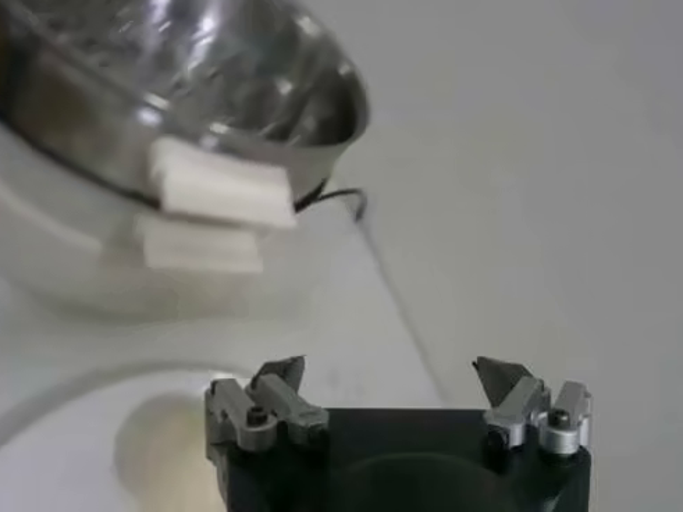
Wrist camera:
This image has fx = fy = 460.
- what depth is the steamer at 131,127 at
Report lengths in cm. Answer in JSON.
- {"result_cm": 25}
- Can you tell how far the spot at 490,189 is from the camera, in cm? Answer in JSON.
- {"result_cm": 53}
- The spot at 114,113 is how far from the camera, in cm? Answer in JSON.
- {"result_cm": 25}
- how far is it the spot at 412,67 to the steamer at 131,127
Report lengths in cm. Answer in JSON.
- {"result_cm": 48}
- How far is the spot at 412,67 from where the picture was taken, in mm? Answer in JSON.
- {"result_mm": 637}
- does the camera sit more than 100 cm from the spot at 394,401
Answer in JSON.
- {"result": false}
